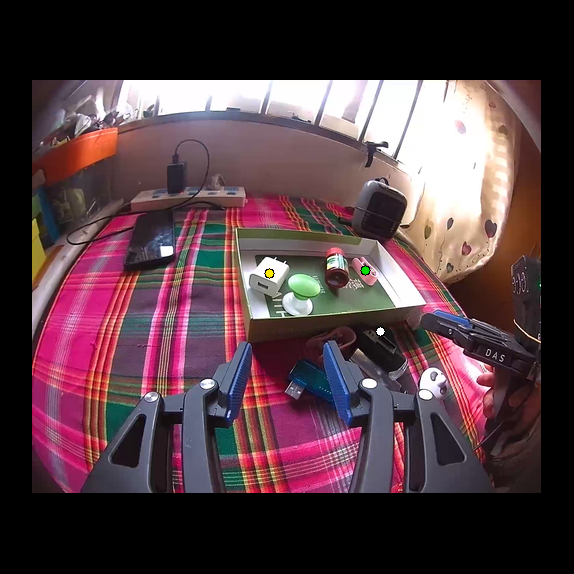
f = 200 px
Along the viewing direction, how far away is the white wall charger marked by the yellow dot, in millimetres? Close to 208mm.
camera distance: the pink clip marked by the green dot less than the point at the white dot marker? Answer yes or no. No
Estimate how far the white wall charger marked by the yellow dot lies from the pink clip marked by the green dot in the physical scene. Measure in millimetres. 151mm
